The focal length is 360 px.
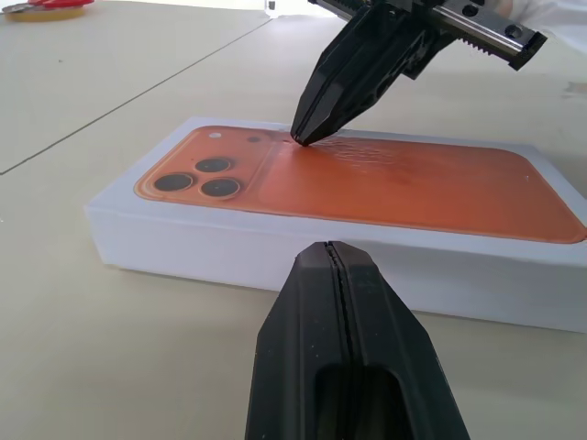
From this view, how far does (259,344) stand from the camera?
2.54 inches

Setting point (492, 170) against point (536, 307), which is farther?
point (492, 170)

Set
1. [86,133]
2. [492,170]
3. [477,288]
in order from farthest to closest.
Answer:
1. [86,133]
2. [492,170]
3. [477,288]

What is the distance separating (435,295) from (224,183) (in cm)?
8.8

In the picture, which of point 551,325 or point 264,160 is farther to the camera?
point 264,160

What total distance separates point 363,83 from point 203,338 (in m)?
0.126

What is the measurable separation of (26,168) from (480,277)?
0.235 metres

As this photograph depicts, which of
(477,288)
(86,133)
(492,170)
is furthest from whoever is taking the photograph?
(86,133)

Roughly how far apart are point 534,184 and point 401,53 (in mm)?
81

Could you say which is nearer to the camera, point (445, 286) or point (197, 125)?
point (445, 286)

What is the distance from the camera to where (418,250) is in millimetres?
112

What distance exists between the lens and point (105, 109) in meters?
0.271

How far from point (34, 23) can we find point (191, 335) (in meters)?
0.631

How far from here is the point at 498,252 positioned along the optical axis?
0.362ft

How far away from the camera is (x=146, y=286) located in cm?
13.4

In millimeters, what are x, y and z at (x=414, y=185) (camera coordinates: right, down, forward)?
(49, -15, 147)

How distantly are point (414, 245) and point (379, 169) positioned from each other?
0.181 ft

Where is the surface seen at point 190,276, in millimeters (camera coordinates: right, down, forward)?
(-39, 20, 137)

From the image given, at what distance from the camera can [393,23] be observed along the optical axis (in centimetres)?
16.0

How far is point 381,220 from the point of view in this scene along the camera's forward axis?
0.124 metres

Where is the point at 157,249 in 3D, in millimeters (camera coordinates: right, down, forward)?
(-50, 10, 133)

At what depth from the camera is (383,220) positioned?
0.407 feet

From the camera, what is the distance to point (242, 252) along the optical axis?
0.125 m
